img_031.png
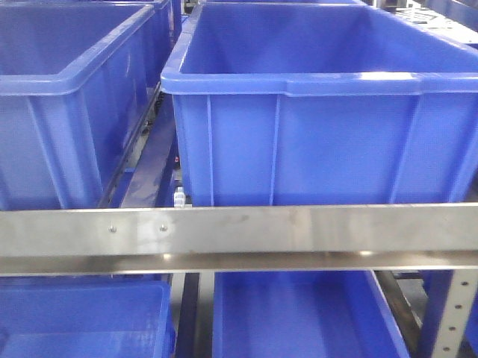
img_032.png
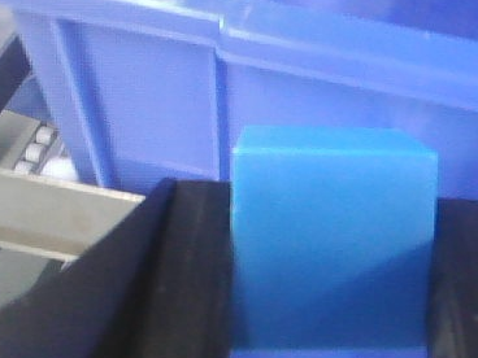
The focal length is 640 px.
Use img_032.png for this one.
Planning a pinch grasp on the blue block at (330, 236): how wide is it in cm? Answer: About 3.3cm across.
